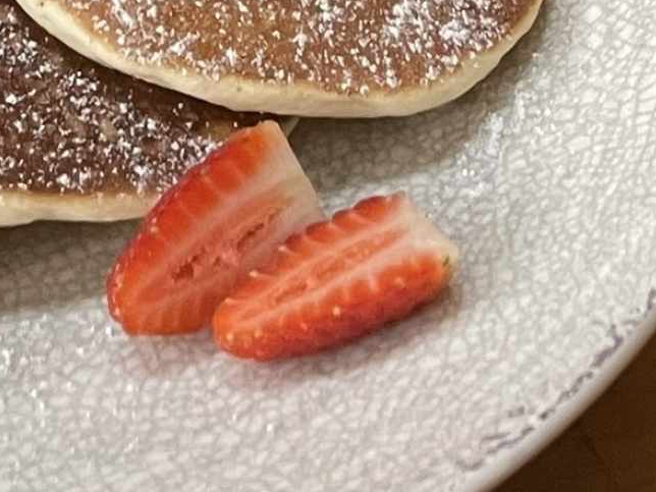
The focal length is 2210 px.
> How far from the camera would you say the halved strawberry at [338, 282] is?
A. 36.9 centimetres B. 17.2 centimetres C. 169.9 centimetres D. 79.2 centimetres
A. 36.9 centimetres
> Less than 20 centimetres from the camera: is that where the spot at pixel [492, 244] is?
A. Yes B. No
B. No
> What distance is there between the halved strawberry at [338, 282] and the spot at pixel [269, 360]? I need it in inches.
0.7 inches.
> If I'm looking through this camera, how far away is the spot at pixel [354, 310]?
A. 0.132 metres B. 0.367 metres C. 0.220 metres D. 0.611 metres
B. 0.367 metres
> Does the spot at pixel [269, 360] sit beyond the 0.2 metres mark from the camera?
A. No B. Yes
B. Yes
